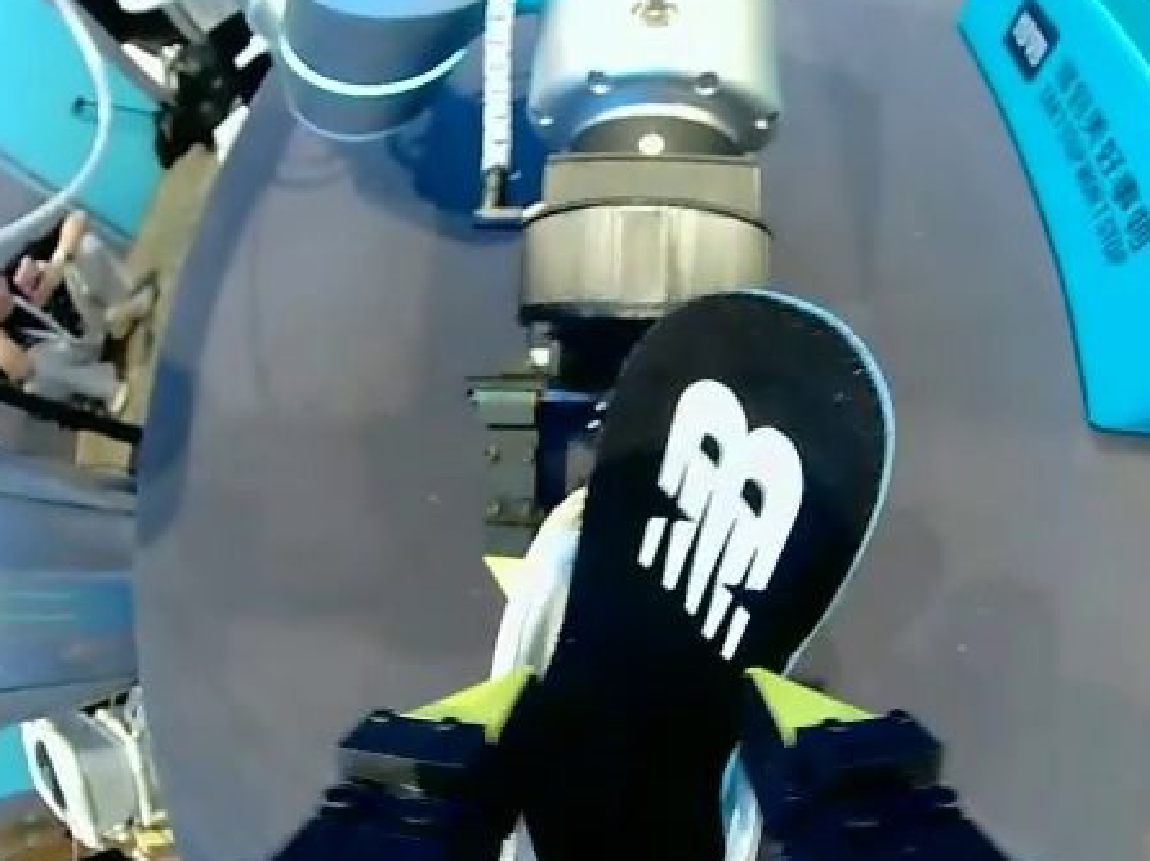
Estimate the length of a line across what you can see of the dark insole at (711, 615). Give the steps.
Actual span: about 5.5 cm
Edge pixels: (575, 570), (800, 645)
Apparent span = sqrt((800 - 575)^2 + (645 - 570)^2) = 237 px
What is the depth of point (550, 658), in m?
0.125
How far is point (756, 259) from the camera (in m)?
0.148
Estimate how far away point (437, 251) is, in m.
0.277
